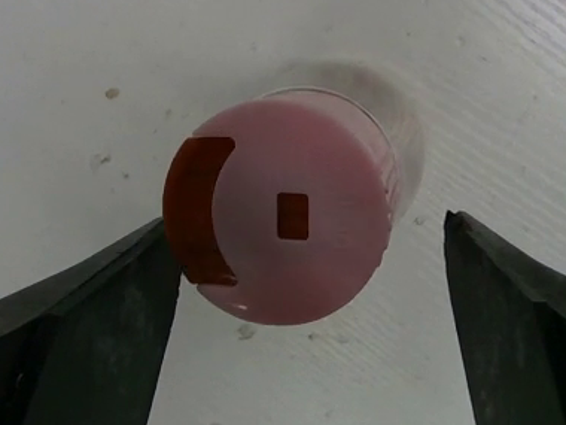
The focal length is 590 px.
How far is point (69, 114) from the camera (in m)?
0.230
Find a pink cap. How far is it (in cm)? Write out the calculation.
Position in the image: (277, 206)
Edge pixels: (254, 100), (316, 318)
Size in pixels = √((316 − 254)² + (318 − 100)²) = 227 px
Real size ≈ 4.5 cm
Depth = focal length × real size ÷ size in pixels = 590 × 4.5 ÷ 227 = 11.7 cm
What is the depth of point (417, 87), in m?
0.211
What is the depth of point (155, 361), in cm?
12.9
